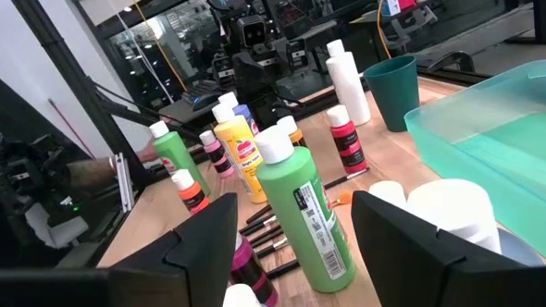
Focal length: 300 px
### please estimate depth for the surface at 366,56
Around 3.077 m.

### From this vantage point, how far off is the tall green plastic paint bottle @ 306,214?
Depth: 0.243 m.

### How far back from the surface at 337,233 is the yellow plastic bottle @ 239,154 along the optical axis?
The yellow plastic bottle @ 239,154 is 0.175 m farther back.

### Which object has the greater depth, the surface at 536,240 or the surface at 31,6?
The surface at 31,6 is further.

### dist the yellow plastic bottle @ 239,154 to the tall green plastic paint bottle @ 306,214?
Around 0.216 m, point to point.

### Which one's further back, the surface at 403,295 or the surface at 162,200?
The surface at 162,200 is further away.

